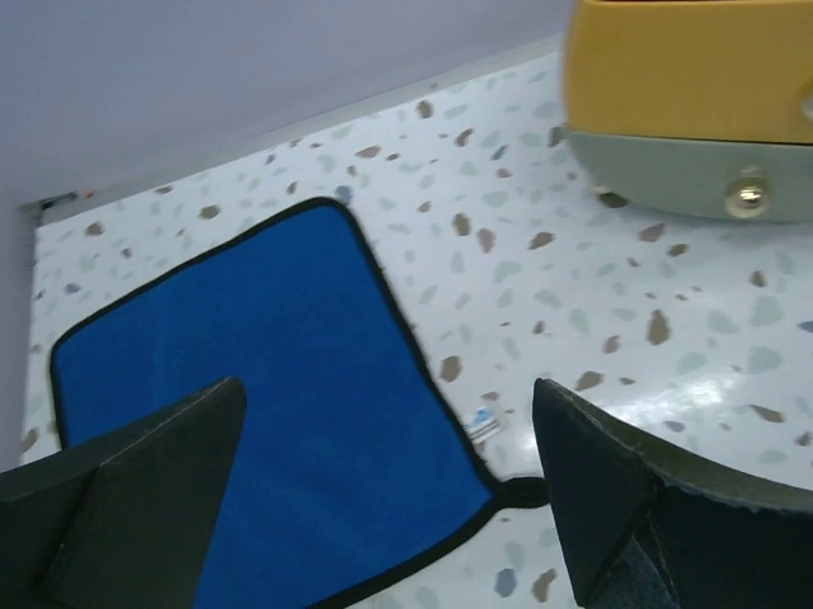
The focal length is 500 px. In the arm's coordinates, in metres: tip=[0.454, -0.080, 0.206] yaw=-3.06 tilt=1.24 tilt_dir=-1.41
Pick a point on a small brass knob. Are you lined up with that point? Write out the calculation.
Small brass knob: at (748, 193)
Spot straight below the gripper: (460, 454)
Offset right in the image ≈ 0.177 m
Offset up in the image ≈ 0.133 m
Image right, in the arm's axes = (cos(yaw), sin(yaw)) = (cos(-3.06), sin(-3.06)) = (-0.997, -0.082)
Image up, in the arm's axes = (-sin(yaw), cos(yaw)) = (0.082, -0.997)
Move = offset right × image right + offset up × image up = 0.177 × (-0.997, -0.082) + 0.133 × (0.082, -0.997) = (-0.166, -0.147) m
New position = tip + move = (0.454, -0.080) + (-0.166, -0.147) = (0.288, -0.227) m
Length of the move = √((-0.166)² + (-0.147)²) = 0.222 m
Lined up (within 0.02 m)? 0.222 ≥ 0.02, so no
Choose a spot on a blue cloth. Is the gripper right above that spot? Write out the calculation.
Blue cloth: at (255, 382)
Spot straight below the gripper: (460, 454)
Offset right in the image ≈ -0.148 m
Offset up in the image ≈ 0.053 m
Image right, in the arm's axes = (cos(yaw), sin(yaw)) = (cos(-3.06), sin(-3.06)) = (-0.997, -0.082)
Image up, in the arm's axes = (-sin(yaw), cos(yaw)) = (0.082, -0.997)
Move = offset right × image right + offset up × image up = -0.148 × (-0.997, -0.082) + 0.053 × (0.082, -0.997) = (0.152, -0.041) m
New position = tip + move = (0.454, -0.080) + (0.152, -0.041) = (0.606, -0.121) m
Length of the move = √(0.152² + (-0.041)²) = 0.157 m
Lined up (within 0.02 m)? 0.157 ≥ 0.02, so no
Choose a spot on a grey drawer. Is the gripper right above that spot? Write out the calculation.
Grey drawer: at (673, 171)
Spot straight below the gripper: (460, 454)
Offset right in the image ≈ 0.138 m
Offset up in the image ≈ 0.147 m
Image right, in the arm's axes = (cos(yaw), sin(yaw)) = (cos(-3.06), sin(-3.06)) = (-0.997, -0.082)
Image up, in the arm's axes = (-sin(yaw), cos(yaw)) = (0.082, -0.997)
Move = offset right × image right + offset up × image up = 0.138 × (-0.997, -0.082) + 0.147 × (0.082, -0.997) = (-0.126, -0.158) m
New position = tip + move = (0.454, -0.080) + (-0.126, -0.158) = (0.328, -0.238) m
Length of the move = √((-0.126)² + (-0.158)²) = 0.202 m
Lined up (within 0.02 m)? 0.202 ≥ 0.02, so no
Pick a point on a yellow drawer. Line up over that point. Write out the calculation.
Yellow drawer: at (686, 65)
Spot straight below the gripper: (460, 454)
Offset right in the image ≈ 0.126 m
Offset up in the image ≈ 0.153 m
Image right, in the arm's axes = (cos(yaw), sin(yaw)) = (cos(-3.06), sin(-3.06)) = (-0.997, -0.082)
Image up, in the arm's axes = (-sin(yaw), cos(yaw)) = (0.082, -0.997)
Move = offset right × image right + offset up × image up = 0.126 × (-0.997, -0.082) + 0.153 × (0.082, -0.997) = (-0.113, -0.163) m
New position = tip + move = (0.454, -0.080) + (-0.113, -0.163) = (0.341, -0.243) m
Length of the move = √((-0.113)² + (-0.163)²) = 0.198 m
Lined up before the move (within 0.02 m)? 0.198 ≥ 0.02, so no
